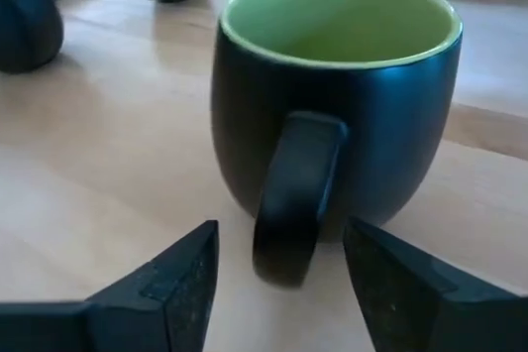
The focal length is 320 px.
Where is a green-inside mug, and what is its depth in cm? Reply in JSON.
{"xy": [335, 68], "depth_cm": 9.3}
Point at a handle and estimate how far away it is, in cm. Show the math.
Pixel: (299, 176)
Opposite edges: (271, 280), (318, 113)
Span in pixels = sqrt((318 - 271)**2 + (280 - 113)**2) = 173 px
Actual span ~ 5.4 cm
Distance = focal length * actual span / span in pixels = 320 * 5.4 / 173 = 10.0 cm
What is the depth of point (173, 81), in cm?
29.7
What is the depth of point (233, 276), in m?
0.17
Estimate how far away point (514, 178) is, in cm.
19.2
